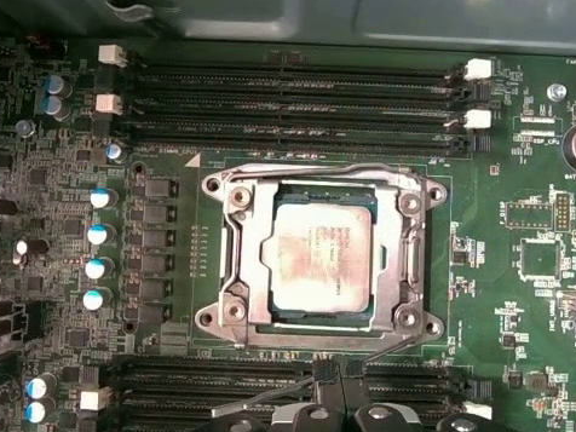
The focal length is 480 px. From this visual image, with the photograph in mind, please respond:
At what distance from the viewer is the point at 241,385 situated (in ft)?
0.66

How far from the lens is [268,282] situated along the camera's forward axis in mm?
195

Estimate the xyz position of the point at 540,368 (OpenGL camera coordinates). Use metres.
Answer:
(0.106, -0.064, -0.198)

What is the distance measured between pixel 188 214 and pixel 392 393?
111 mm

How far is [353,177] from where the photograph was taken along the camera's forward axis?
201 mm

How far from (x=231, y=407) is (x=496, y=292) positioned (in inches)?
4.67

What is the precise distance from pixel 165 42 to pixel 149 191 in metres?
0.07

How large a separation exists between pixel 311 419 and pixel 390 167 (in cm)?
11.7

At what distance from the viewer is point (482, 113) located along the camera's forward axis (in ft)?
0.60

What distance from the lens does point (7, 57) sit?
0.686 ft

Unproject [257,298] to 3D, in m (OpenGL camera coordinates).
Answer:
(-0.012, -0.033, -0.196)

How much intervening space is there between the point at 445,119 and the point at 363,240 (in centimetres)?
6.2

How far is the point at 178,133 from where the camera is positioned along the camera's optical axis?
0.20 m

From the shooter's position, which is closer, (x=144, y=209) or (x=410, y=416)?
(x=410, y=416)

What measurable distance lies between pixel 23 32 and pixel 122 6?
42mm

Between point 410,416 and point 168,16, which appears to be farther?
point 168,16

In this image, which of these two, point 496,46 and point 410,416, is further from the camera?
point 496,46

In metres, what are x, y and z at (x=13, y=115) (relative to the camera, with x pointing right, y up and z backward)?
(-0.118, 0.043, -0.208)

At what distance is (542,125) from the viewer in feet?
0.66

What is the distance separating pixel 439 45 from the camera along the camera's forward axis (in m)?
0.20

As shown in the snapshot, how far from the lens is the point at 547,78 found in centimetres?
20.1
